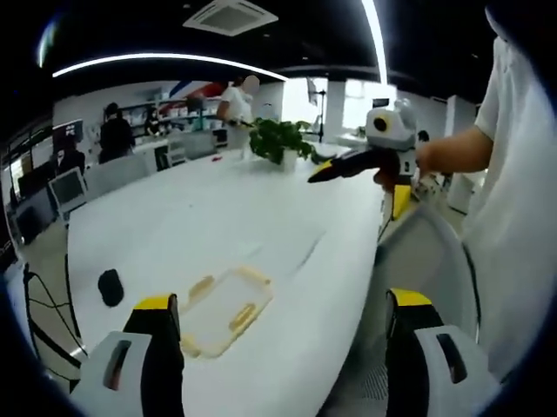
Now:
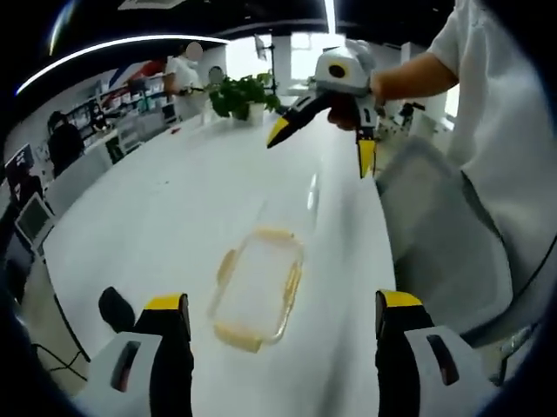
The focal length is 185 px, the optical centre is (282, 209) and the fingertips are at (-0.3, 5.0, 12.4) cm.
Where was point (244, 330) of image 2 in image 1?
[192, 338]
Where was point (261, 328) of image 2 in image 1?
[204, 343]
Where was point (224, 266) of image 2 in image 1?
[200, 287]
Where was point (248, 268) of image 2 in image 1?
[219, 295]
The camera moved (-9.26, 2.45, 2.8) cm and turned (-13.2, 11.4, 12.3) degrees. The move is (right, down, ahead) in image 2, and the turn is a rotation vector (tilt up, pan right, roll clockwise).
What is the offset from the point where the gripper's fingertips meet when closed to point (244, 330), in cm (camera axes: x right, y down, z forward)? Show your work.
In image 1: (192, 338)
Lens distortion: too large to triangulate
Depth by eye ≈ 20.2 cm
Right of the camera ≈ -5.1 cm
Down from the camera ≈ 15.8 cm
From the fingertips = (right, down, depth) - fingertips = (-5.1, 15.8, 20.2) - (-0.3, 5.0, 12.4) = (-4.8, 10.8, 7.8) cm
Between the fingers? no
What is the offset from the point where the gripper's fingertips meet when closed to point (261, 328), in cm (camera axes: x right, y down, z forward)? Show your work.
In image 1: (204, 343)
Lens distortion: too large to triangulate
Depth by eye ≈ 20.4 cm
Right of the camera ≈ -2.8 cm
Down from the camera ≈ 15.6 cm
From the fingertips = (right, down, depth) - fingertips = (-2.8, 15.6, 20.4) - (-0.3, 5.0, 12.4) = (-2.5, 10.6, 8.0) cm
Between the fingers? no
